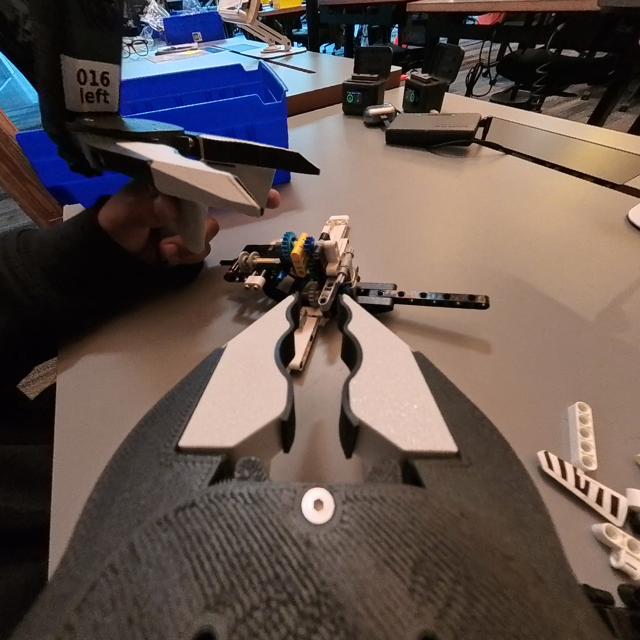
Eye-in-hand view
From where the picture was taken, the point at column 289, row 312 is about 12 cm away.
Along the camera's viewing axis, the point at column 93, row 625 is 4 cm out.
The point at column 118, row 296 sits 26 cm from the camera.
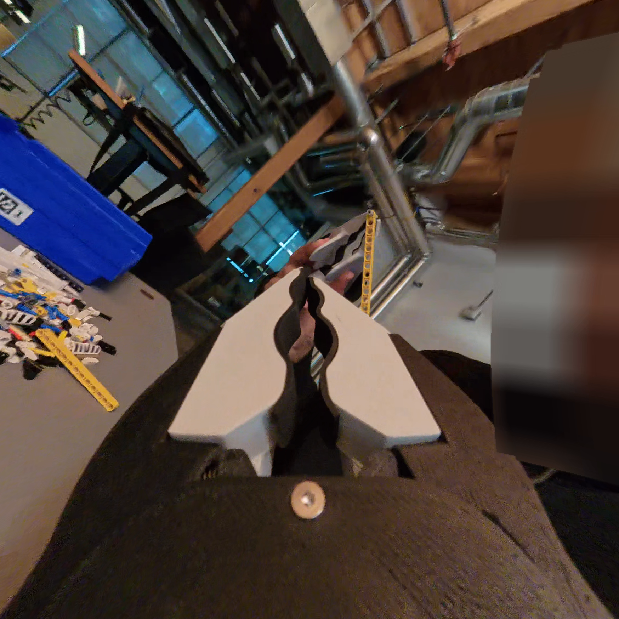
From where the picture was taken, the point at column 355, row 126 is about 270 cm away.
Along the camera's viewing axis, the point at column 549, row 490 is 25 cm out.
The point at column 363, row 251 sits 30 cm from the camera.
